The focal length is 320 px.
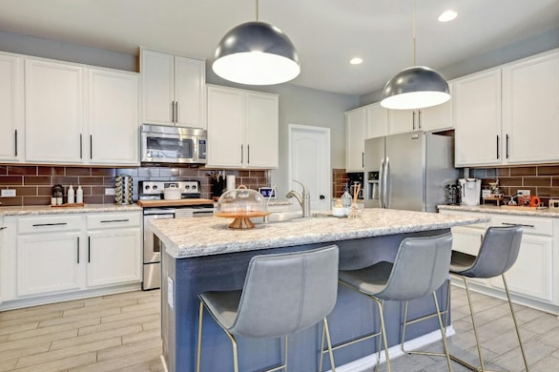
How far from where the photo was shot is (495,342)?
2.38 m

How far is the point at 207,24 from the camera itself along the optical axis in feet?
10.5

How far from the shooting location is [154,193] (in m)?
3.99

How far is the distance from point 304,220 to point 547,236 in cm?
239

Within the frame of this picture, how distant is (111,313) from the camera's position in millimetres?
2891

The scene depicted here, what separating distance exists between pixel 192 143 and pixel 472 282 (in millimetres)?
3527

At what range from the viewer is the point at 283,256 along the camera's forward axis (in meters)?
1.18

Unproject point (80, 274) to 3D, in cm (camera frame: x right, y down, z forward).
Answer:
(-198, 88, 318)

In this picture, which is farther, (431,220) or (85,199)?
(85,199)

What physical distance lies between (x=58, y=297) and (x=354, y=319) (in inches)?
113

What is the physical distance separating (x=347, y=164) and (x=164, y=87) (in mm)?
3195

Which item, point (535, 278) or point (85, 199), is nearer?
point (535, 278)

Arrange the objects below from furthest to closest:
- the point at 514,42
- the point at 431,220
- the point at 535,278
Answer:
1. the point at 514,42
2. the point at 535,278
3. the point at 431,220

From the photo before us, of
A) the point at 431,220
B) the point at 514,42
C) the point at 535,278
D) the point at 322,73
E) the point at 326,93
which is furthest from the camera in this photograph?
the point at 326,93

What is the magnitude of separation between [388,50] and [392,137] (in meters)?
1.11

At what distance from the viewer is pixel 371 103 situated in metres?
5.47

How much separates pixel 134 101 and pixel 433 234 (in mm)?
3348

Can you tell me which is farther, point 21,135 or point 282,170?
point 282,170

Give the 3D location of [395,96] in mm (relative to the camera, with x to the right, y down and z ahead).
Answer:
(811, -625, 2258)

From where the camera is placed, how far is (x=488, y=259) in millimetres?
1866

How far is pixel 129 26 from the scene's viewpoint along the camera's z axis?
320 centimetres

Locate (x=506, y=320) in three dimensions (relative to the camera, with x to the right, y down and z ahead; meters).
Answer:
(1.93, 1.14, 2.77)

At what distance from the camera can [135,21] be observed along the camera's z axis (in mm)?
3105
